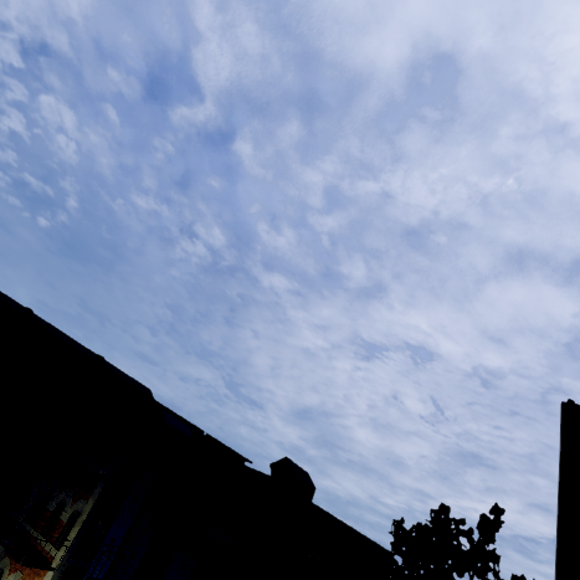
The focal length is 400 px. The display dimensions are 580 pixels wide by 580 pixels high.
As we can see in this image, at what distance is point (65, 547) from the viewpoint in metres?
12.5

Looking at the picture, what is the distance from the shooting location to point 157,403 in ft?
47.8

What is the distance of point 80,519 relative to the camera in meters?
12.9

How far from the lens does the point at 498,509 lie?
4.72 metres

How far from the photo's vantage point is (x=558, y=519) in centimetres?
797

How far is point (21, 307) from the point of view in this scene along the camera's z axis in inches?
780

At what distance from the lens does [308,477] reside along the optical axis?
10.7 meters

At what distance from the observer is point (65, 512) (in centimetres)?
1352
